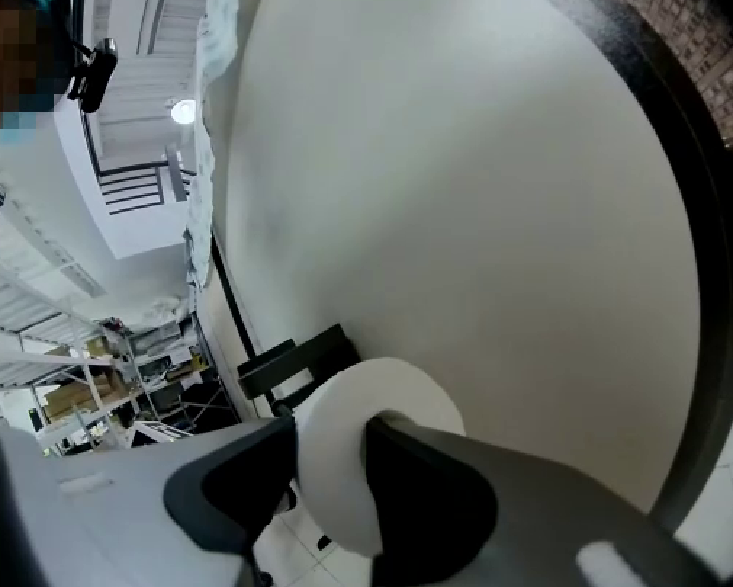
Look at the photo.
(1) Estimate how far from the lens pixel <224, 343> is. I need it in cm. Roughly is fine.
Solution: 112 centimeters
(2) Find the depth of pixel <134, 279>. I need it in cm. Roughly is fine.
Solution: 185 centimeters
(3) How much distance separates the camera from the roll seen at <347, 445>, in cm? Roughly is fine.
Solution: 8 centimeters
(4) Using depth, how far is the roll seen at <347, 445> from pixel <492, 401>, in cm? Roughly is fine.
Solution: 8 centimeters
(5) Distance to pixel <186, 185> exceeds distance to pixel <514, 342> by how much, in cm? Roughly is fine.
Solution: 215 centimeters
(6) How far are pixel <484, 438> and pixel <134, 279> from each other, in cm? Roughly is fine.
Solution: 343 centimeters
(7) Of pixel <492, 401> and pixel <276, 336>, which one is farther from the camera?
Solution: pixel <276, 336>
